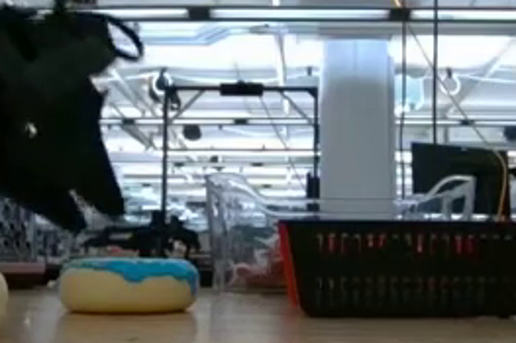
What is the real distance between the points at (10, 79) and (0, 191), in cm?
14.0
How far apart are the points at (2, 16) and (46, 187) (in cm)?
11.6
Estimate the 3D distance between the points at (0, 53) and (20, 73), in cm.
7.4
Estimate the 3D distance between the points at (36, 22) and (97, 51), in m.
0.09
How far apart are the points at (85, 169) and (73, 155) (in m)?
0.01
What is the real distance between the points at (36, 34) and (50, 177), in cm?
10.2
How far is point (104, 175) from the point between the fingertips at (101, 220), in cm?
4.8
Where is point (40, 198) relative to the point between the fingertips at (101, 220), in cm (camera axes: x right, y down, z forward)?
-4.6, -1.4, 1.3
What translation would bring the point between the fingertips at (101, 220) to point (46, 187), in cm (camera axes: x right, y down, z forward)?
-4.3, -2.2, 1.8
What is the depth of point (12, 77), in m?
0.32
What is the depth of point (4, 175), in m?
0.43
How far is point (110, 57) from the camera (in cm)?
34.9
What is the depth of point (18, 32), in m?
0.40
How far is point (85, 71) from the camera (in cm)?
33.9
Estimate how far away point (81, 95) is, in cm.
36.3
